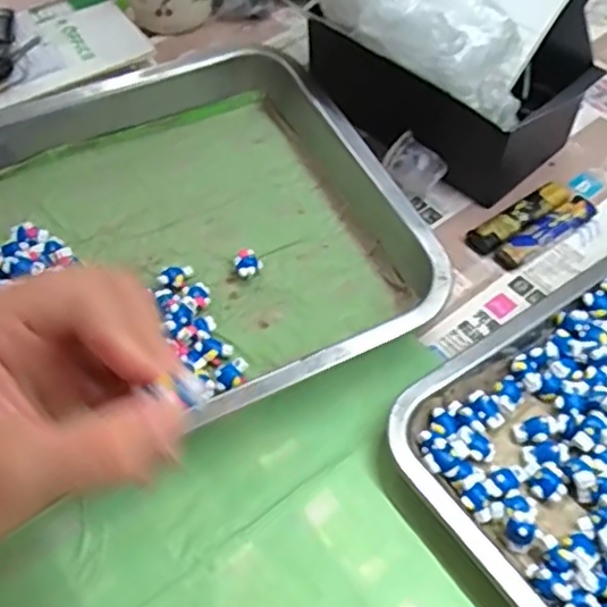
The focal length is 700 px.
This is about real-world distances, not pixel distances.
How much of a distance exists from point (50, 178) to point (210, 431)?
0.229 metres

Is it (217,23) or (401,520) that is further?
(217,23)

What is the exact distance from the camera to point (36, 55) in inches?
22.73

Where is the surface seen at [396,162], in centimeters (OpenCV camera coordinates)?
(6.4, -9.7, 48.1)

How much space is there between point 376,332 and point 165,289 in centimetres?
14.2

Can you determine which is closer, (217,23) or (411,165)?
(411,165)

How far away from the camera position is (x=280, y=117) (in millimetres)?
522

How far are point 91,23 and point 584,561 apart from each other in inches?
22.14

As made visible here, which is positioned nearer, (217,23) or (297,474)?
(297,474)

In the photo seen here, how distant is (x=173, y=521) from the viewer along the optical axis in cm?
36.3

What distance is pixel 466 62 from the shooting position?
436mm

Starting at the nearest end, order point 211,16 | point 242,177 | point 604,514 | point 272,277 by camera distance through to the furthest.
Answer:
point 604,514
point 272,277
point 242,177
point 211,16

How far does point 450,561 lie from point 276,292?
0.629 ft

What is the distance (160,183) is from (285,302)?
13.4 centimetres

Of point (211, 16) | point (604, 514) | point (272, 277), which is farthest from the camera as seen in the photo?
point (211, 16)

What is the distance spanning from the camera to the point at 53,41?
588mm

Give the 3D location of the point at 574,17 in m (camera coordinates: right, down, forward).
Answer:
(0.188, -0.198, 0.480)

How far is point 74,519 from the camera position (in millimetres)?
366

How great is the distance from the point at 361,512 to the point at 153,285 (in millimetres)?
192

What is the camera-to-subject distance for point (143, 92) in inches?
20.42

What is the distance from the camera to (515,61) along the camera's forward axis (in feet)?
1.546

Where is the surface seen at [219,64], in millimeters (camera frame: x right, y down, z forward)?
(-63, -179, 525)

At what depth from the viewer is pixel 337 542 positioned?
0.351m
